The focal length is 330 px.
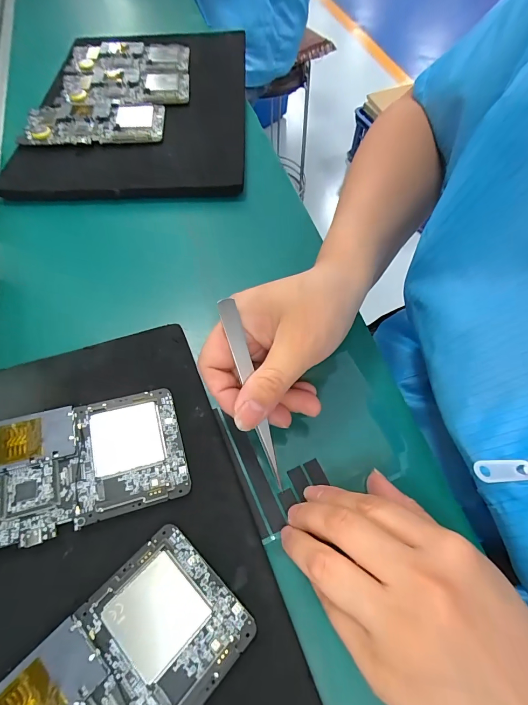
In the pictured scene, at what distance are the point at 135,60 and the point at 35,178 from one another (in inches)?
9.08

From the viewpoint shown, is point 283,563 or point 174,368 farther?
point 174,368

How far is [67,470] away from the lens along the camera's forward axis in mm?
191

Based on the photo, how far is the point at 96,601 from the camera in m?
0.162

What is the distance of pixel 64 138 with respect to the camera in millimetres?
357

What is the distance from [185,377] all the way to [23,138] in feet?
1.076

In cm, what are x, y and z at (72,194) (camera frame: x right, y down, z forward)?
(-18.9, -15.2, 33.0)

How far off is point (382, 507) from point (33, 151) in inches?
17.96

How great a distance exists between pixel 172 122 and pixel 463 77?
292 mm

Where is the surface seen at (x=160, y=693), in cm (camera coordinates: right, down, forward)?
(-4.9, 16.1, 14.6)

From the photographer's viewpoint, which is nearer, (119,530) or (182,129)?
(119,530)

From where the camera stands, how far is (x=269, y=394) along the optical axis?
0.183 m

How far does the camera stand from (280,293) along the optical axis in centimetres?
19.4

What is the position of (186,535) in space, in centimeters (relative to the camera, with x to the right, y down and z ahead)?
(-4.5, 10.6, 18.5)

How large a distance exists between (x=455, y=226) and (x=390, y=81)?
199.4cm

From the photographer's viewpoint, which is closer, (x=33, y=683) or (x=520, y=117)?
(x=33, y=683)

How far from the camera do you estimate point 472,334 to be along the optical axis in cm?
20.5

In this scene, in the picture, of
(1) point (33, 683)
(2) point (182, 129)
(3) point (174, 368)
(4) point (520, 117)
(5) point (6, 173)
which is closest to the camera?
(1) point (33, 683)

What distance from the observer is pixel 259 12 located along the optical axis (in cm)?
78.0

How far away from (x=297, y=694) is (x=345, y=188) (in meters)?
0.336

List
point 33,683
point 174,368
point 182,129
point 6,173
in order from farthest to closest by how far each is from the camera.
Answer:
point 182,129 → point 6,173 → point 174,368 → point 33,683

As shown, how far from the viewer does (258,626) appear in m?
0.167

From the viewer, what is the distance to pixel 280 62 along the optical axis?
870 mm
